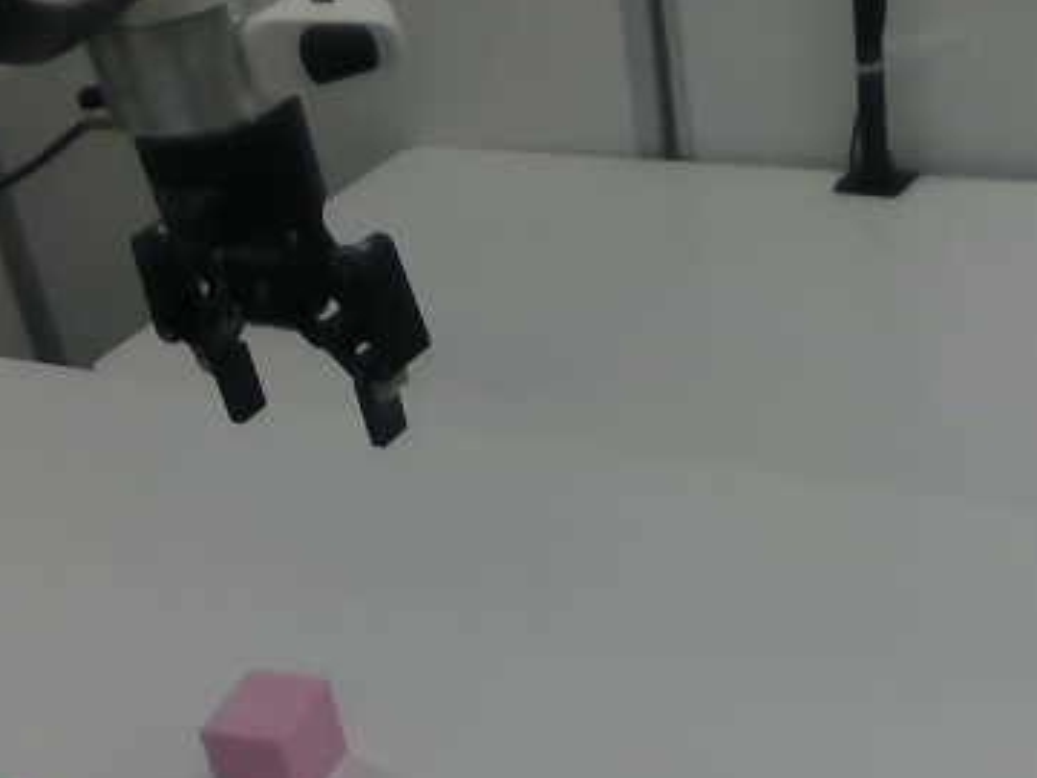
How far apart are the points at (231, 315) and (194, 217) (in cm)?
8.6
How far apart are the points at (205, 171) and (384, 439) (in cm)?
15.2
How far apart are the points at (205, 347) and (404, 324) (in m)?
0.116
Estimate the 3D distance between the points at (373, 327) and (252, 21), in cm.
14.0
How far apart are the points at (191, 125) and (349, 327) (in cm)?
12.1
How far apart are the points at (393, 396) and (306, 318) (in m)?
0.055
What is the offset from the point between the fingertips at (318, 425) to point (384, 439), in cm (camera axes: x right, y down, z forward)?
3.7, 0.9, -3.3
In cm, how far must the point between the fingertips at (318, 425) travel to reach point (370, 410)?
5.4
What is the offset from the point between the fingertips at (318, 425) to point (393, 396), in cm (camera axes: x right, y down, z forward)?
4.3, -1.1, -4.3
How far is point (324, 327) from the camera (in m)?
0.801
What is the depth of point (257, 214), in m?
0.766
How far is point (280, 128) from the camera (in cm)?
75.9
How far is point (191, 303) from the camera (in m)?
0.874
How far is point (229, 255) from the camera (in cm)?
80.9
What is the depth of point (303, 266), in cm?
78.8
